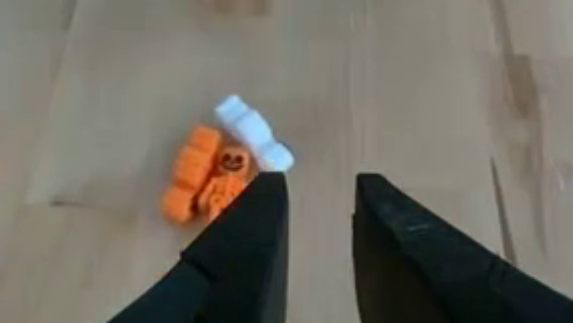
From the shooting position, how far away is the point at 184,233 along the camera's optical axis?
0.238 meters

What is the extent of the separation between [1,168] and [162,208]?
0.066m

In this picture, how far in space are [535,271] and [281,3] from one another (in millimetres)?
149

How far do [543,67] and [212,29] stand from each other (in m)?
0.140

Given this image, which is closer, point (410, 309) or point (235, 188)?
point (410, 309)

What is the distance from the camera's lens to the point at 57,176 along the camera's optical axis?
247 millimetres

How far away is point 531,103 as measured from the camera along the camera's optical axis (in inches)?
10.47

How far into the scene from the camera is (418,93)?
0.876 feet

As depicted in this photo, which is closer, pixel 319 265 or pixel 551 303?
pixel 551 303

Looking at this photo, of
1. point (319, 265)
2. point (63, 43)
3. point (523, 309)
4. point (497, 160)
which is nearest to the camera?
point (523, 309)

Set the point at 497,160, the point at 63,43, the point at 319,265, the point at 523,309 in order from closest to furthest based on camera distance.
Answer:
the point at 523,309, the point at 319,265, the point at 497,160, the point at 63,43

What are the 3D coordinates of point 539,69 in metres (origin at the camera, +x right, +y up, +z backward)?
(0.105, 0.039, -0.274)

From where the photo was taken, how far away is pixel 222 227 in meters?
0.085

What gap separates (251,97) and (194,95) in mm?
23

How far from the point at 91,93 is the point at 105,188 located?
0.043 m

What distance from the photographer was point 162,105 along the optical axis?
262mm

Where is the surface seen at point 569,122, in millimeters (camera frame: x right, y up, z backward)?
(112, 16, -262)

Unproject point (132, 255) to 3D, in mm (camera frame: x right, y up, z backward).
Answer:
(-54, -32, -234)

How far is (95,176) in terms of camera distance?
0.248 meters

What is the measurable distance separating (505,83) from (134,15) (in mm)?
160

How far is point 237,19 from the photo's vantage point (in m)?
0.283

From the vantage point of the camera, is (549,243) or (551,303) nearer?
(551,303)

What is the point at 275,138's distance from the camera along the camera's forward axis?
0.841 feet
